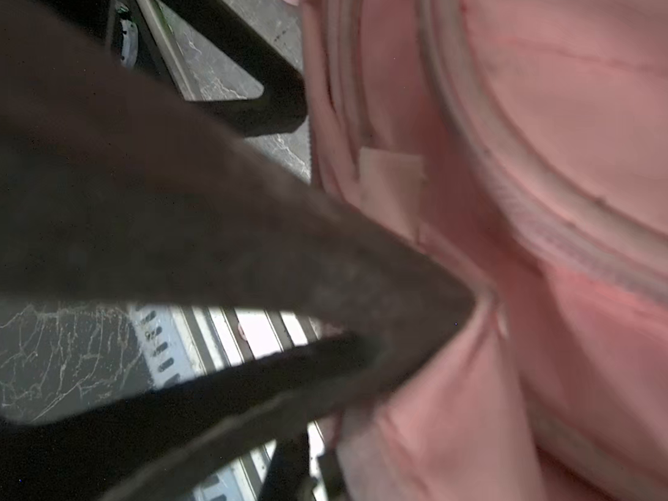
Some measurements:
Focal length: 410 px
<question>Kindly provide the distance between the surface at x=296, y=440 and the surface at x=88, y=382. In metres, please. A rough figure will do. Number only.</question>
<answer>0.31</answer>
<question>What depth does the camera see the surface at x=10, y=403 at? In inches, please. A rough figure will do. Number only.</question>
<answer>15</answer>
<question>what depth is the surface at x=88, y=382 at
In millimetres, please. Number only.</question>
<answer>325</answer>
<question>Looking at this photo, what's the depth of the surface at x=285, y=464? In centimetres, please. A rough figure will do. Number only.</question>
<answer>8</answer>
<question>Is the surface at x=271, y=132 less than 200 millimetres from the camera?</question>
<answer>Yes</answer>
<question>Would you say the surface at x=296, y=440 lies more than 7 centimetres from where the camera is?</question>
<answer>Yes</answer>
